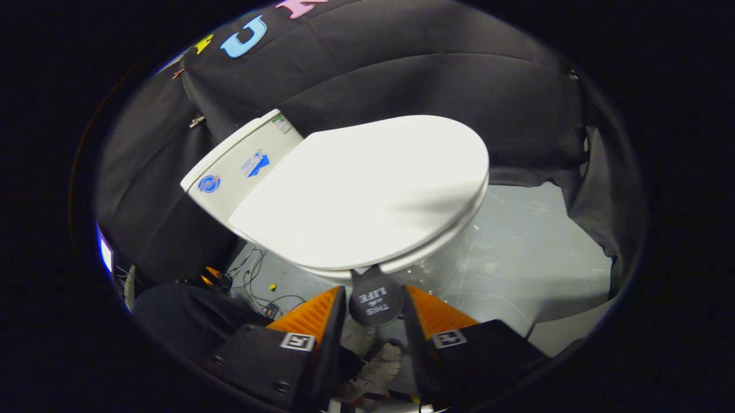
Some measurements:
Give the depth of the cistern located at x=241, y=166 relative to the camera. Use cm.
36.3 centimetres

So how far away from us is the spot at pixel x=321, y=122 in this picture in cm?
68.5 centimetres

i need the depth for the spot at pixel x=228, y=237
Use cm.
105.3 centimetres

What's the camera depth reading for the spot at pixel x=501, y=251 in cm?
50.8 centimetres

